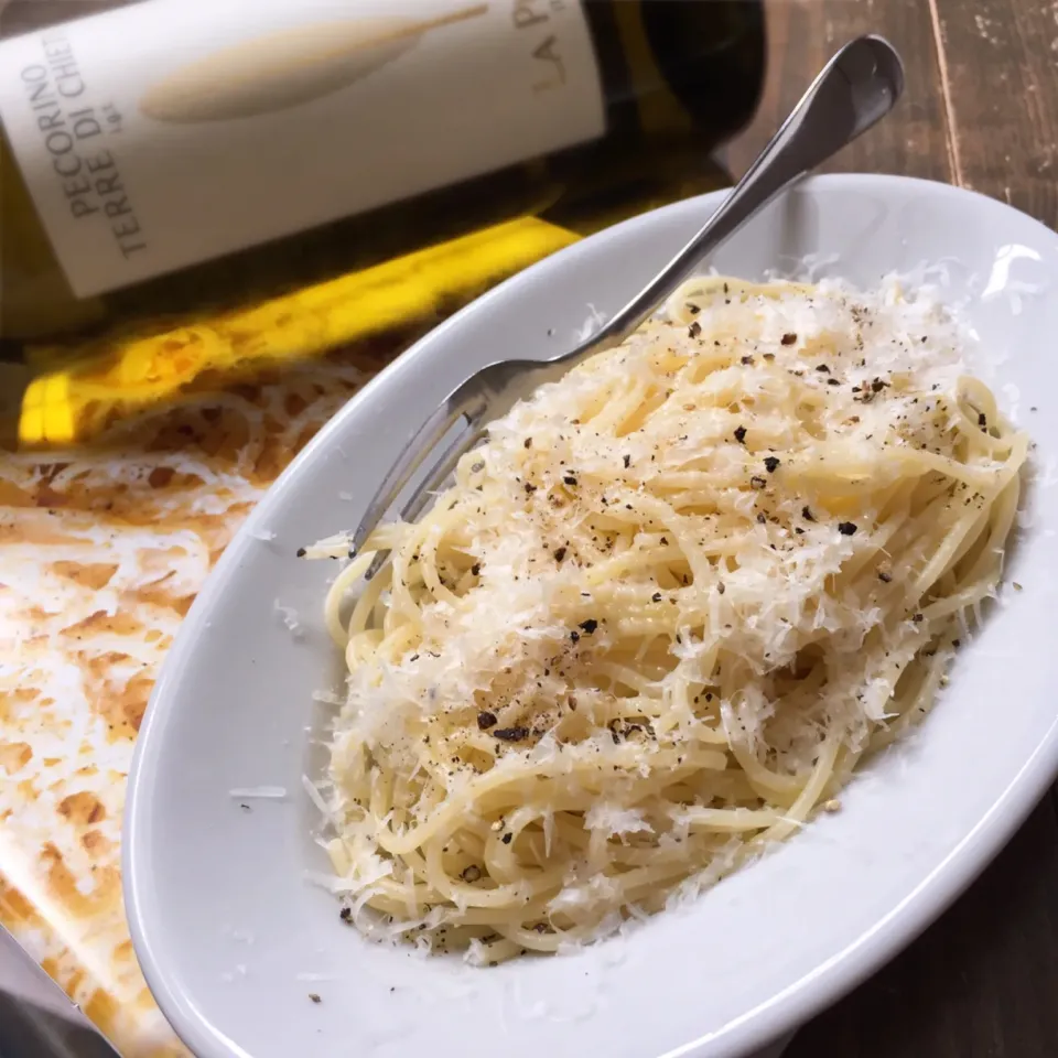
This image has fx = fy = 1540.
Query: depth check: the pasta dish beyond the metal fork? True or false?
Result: false
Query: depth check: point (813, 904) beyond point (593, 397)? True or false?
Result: false
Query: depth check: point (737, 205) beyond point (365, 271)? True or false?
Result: false
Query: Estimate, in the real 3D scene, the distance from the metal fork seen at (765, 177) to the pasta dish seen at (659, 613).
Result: Somewhere around 0.122 m.
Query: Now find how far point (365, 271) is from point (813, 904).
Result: Close to 0.241 m.
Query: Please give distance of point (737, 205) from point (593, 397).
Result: Just about 0.065 m.
